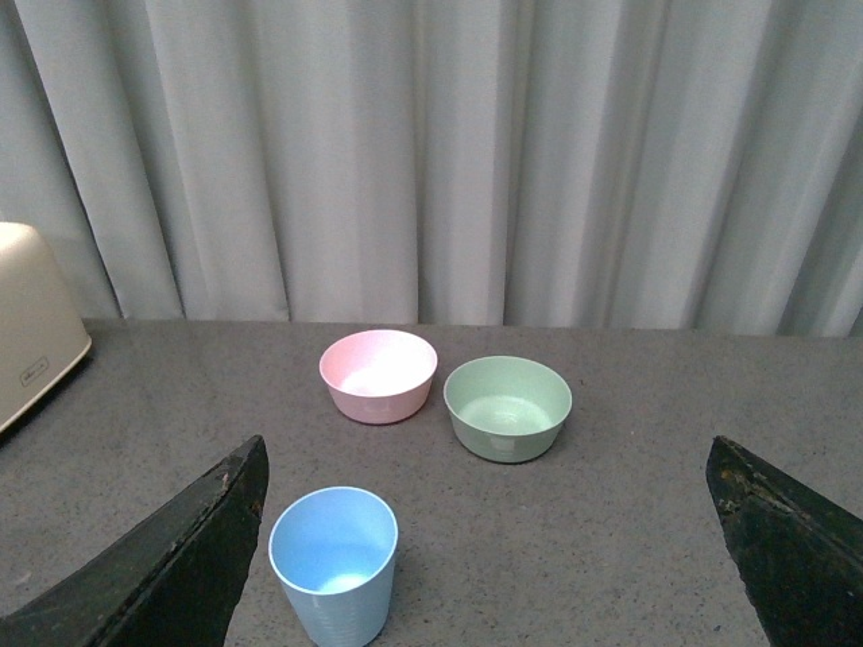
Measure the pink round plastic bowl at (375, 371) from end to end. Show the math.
Real span ≈ 11.3 cm
Opposite edges: (321, 376), (432, 376)
Span in pixels = 432 - 321 = 111 px
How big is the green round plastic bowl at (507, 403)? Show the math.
Real span ≈ 11.3 cm
Opposite edges: (449, 409), (569, 409)
Span in pixels = 569 - 449 = 120 px
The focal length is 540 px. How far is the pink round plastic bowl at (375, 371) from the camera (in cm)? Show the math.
Depth = focal length × real span / span in pixels = 540 × 11.3 / 111 = 55.0 cm
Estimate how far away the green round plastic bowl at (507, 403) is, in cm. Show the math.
Depth = focal length × real span / span in pixels = 540 × 11.3 / 120 = 50.9 cm
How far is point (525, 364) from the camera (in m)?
0.547
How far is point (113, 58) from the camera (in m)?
0.560
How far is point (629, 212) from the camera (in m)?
0.674
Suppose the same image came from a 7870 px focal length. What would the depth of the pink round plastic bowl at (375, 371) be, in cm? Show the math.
Depth = focal length × real span / span in pixels = 7870 × 11.3 / 111 = 801.2 cm
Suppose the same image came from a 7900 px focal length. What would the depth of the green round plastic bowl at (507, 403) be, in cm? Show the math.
Depth = focal length × real span / span in pixels = 7900 × 11.3 / 120 = 743.9 cm
